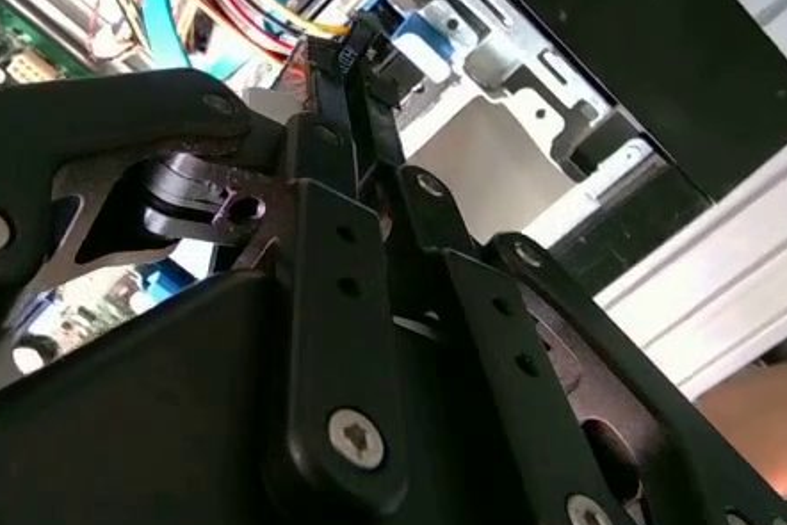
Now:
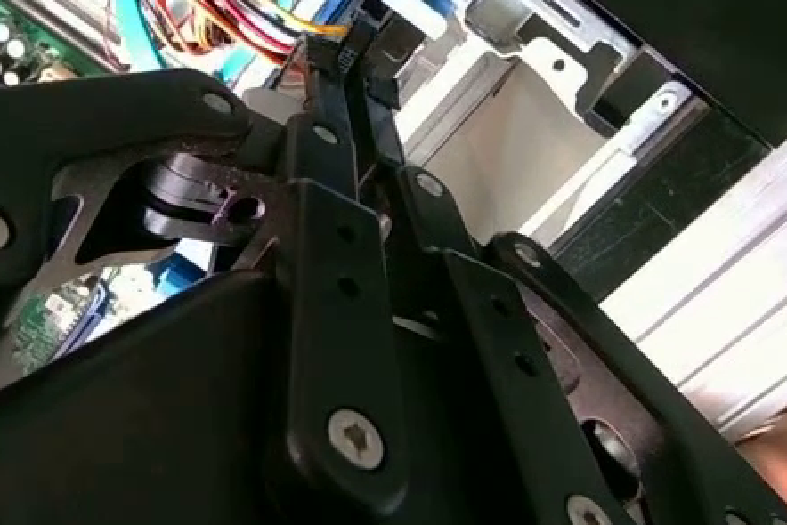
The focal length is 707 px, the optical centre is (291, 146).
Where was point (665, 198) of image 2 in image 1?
[621, 239]
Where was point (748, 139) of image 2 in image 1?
[696, 194]
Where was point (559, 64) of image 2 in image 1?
[541, 114]
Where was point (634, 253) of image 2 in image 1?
[590, 284]
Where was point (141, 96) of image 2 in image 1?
on the gripper
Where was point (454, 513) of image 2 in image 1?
on the gripper
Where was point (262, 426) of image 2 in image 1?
on the gripper
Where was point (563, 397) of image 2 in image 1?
on the gripper
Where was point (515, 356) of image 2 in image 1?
on the gripper
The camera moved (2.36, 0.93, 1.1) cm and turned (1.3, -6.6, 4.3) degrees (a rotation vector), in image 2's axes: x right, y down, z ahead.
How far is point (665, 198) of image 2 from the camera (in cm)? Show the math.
Same point in image 1: (621, 239)
Lens distortion: small
With the camera's turn undone = (621, 239) rotated by (-1.3, 6.6, -4.3) degrees = (735, 232)
Shift in x = 735 - 665 = 70 px
Pixels from centre = 735 - 291 = 444 px
Depth = (focal length * move right - pixels from centre * move ahead) / shift = (707 * 2.36 - 444 * 1.1) / 70 = (1668.52 - 488.4) / 70 = 1180.12 / 70 = 16.9 cm
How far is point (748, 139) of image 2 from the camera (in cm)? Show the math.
Same point in image 1: (696, 194)
Lens distortion: small
With the camera's turn undone = (696, 194) rotated by (-1.3, 6.6, -4.3) degrees = (816, 178)
Shift in x = 816 - 748 = 68 px
Pixels from centre = 816 - 291 = 525 px
Depth = (focal length * move right - pixels from centre * move ahead) / shift = (707 * 2.36 - 525 * 1.1) / 68 = (1668.52 - 577.5) / 68 = 1091.02 / 68 = 16.0 cm
